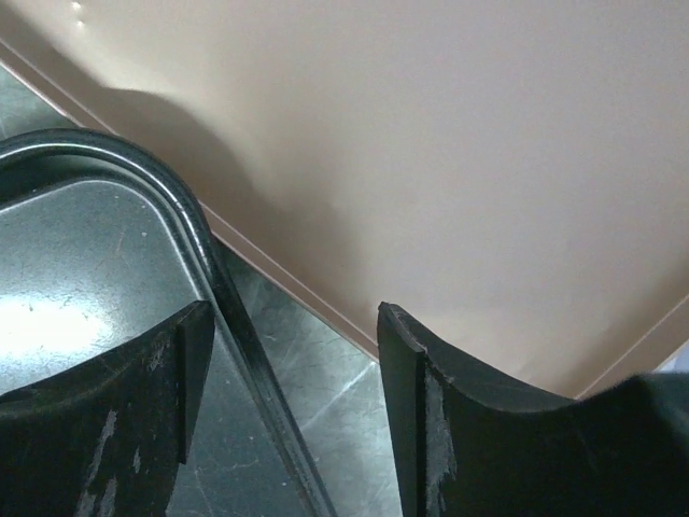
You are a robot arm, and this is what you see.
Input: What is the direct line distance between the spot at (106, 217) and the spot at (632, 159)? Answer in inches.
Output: About 7.3 in.
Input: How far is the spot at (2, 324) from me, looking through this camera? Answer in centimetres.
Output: About 15.1 cm.
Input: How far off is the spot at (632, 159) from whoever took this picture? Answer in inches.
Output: About 7.0 in.
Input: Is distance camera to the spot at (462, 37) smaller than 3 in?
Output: No.
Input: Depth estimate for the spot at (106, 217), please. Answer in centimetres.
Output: About 14.7 cm.
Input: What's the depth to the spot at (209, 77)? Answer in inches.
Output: About 5.6 in.
